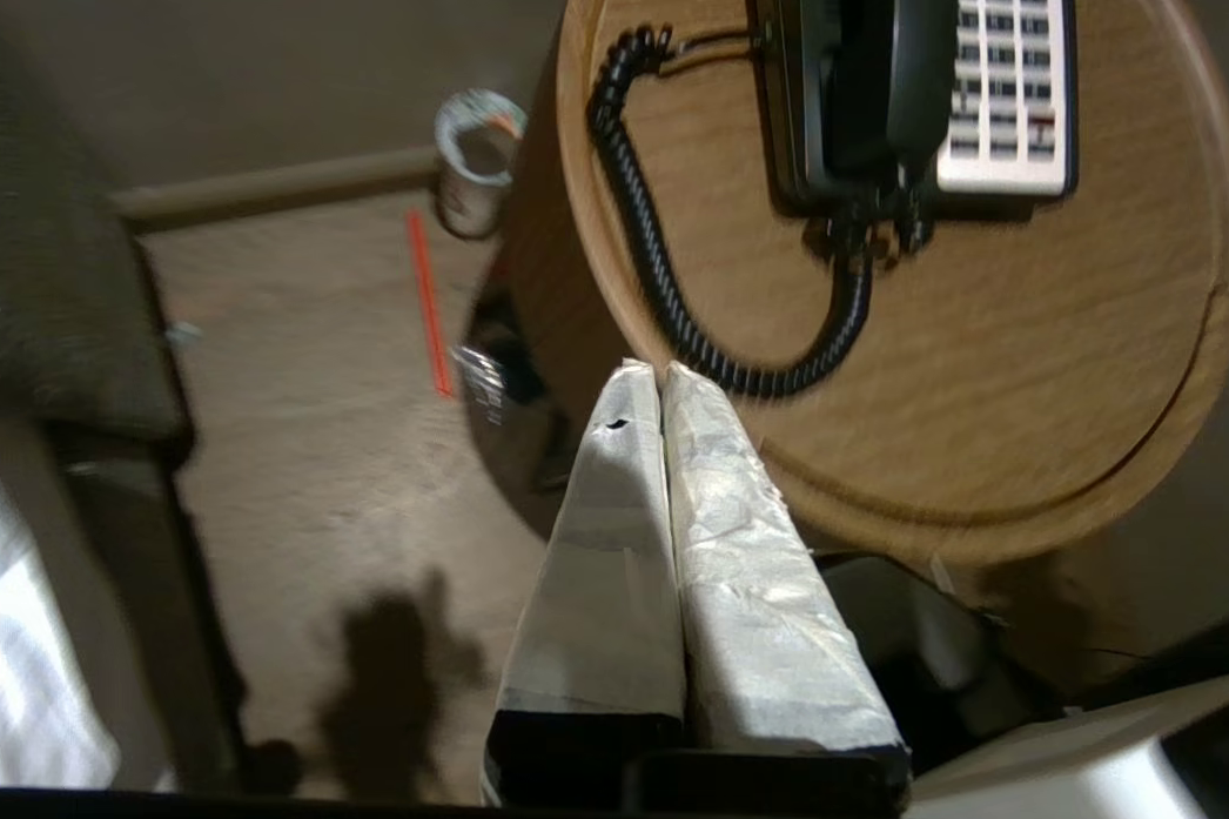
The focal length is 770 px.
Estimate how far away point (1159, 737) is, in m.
0.30
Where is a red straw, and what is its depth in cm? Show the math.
Location: (414, 214)
Opposite edges: (412, 209), (444, 396)
Apparent span = √((444 − 412)² + (396 − 209)²) = 190 px
True span ≈ 22.7 cm
Distance from the camera = focal length × true span / apparent span = 770 × 22.7 / 190 = 92.0 cm
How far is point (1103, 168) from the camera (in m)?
0.43
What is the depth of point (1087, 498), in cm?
38.7
